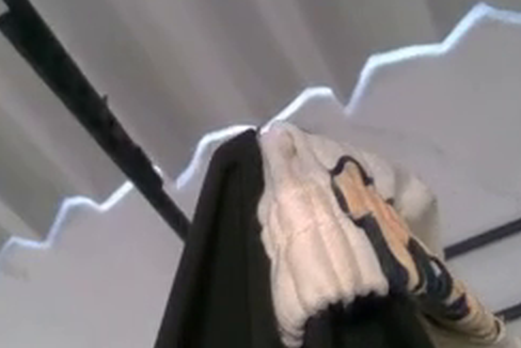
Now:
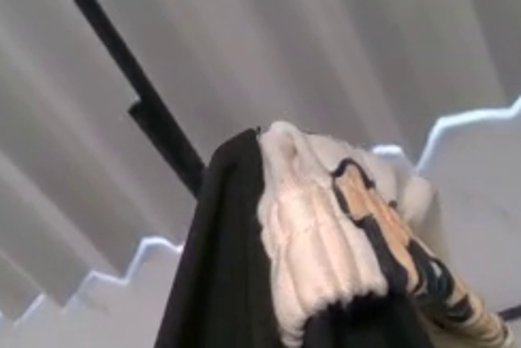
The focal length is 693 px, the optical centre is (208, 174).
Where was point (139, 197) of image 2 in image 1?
[55, 153]
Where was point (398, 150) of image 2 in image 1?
[328, 92]
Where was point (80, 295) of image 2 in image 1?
out of view
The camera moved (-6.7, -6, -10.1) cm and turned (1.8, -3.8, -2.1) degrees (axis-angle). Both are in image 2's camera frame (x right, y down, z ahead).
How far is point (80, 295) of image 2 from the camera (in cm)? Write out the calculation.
Same point in image 1: out of view, so can't triangulate
Estimated depth ≈ 178.2 cm
